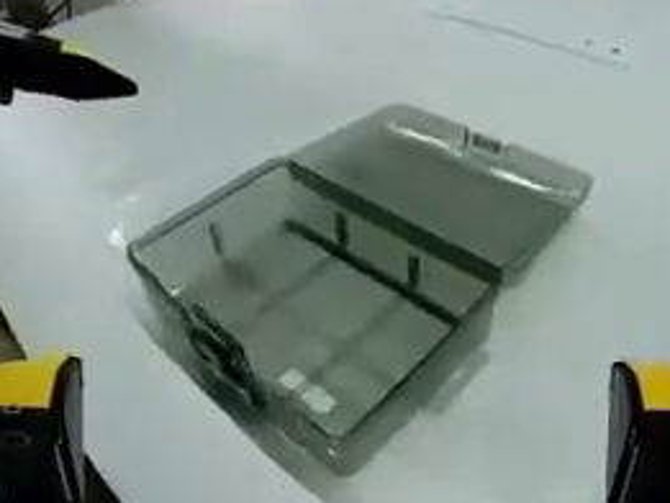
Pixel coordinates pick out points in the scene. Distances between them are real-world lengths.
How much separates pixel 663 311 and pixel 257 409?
227 mm

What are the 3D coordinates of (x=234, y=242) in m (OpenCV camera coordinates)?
(-0.063, -0.005, 0.339)

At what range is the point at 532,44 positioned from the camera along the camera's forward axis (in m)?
0.545

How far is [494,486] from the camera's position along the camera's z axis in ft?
0.722

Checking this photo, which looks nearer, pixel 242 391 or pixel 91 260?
pixel 242 391

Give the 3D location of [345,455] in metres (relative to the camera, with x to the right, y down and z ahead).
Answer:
(0.005, 0.094, 0.235)

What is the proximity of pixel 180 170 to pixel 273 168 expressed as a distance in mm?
117

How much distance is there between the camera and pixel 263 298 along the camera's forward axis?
312 millimetres

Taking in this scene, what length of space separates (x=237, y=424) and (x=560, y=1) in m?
0.685

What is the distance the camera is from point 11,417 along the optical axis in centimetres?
8.4

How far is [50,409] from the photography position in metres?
0.089

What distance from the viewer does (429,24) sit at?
60.6cm

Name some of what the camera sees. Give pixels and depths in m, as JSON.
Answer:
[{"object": "case", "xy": [350, 270], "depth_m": 0.324}]

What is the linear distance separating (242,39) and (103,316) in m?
0.424

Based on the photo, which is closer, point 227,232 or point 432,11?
point 227,232

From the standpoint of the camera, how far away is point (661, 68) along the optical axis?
1.601 ft

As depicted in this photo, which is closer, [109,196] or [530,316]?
[530,316]

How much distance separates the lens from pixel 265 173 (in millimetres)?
331
